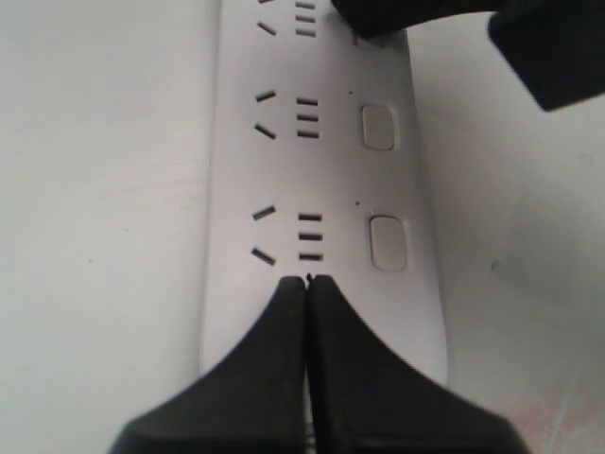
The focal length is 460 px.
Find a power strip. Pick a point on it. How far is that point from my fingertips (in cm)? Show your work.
Where the fingertips would meet: at (307, 330), depth ≈ 12.0 cm
Power strip: at (318, 191), depth ≈ 14.7 cm
Ahead = object depth - fingertip depth = 14.7 - 12.0 = 2.7 cm
Right of the fingertips ≈ 0.4 cm
Down from the fingertips ≈ -3.6 cm
Total distance = sqrt(ahead^2 + right^2 + down^2) = sqrt(2.7^2 + 0.4^2 + (-3.6)^2) = 4.5 cm
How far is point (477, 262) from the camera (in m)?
0.176
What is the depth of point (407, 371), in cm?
7.4
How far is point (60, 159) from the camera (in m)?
0.154
